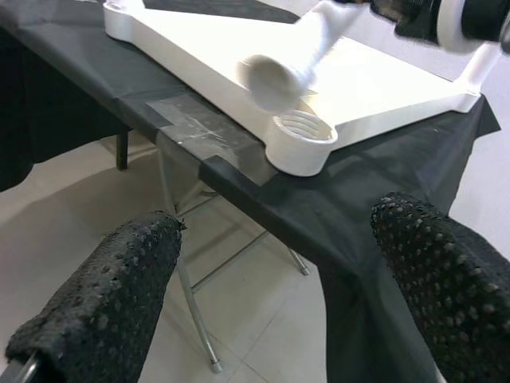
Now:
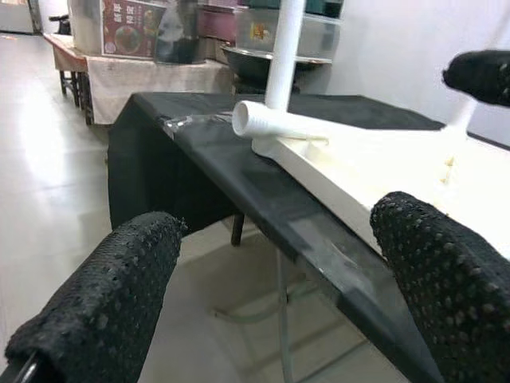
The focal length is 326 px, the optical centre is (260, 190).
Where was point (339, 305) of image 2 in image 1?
[200, 175]
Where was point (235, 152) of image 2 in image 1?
[83, 34]
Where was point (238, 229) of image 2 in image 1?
[123, 152]
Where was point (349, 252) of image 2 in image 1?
[214, 127]
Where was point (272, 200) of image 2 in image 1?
[128, 82]
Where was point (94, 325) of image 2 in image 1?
on the gripper
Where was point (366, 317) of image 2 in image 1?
[226, 180]
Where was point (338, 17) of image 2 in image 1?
out of view
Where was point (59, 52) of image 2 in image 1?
out of view
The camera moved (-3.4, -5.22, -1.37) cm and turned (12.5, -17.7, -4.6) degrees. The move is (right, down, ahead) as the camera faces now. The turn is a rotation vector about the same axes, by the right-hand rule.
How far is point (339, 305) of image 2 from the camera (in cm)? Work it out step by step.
Match in image 1: (200, 175)
Lens distortion: small
Corrected for the turn = (200, 175) rotated by (-12.5, 17.7, 4.6) degrees = (300, 246)
Parallax in y = 246 - 305 = -59 px
Pixels from centre = 246 - 190 = 56 px
Depth = (focal length × move down - pixels from centre × move ahead) / parallax = (326 × (-5.22) - 56 × (-1.37)) / (-59) = (-1701.72 - (-76.72)) / (-59) = -1625 / (-59) = 27.5 cm
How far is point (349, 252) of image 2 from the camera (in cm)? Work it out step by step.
Match in image 1: (214, 127)
Lens distortion: small
Corrected for the turn = (214, 127) rotated by (-12.5, 17.7, 4.6) degrees = (318, 200)
Parallax in y = 200 - 252 = -52 px
Pixels from centre = 200 - 190 = 10 px
Depth = (focal length × move down - pixels from centre × move ahead) / parallax = (326 × (-5.22) - 10 × (-1.37)) / (-52) = (-1701.72 - (-13.7)) / (-52) = -1688.02 / (-52) = 32.5 cm
